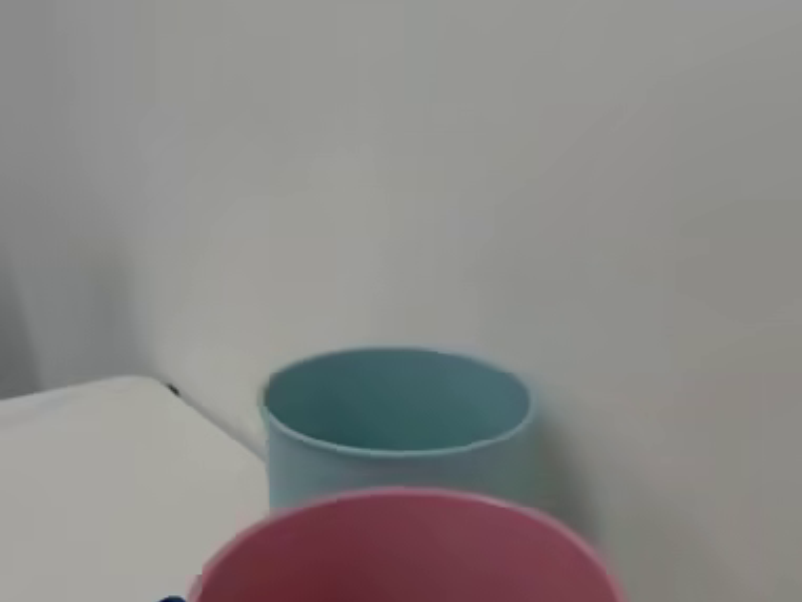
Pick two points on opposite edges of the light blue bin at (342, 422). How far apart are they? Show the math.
Physical size ≈ 15.0 cm
Edges: (268, 428), (537, 426)
Size in pixels = √((537 − 268)² + (428 − 426)²) = 269 px
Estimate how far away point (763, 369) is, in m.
0.431
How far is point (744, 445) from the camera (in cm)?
44.9
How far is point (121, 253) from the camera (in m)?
1.023
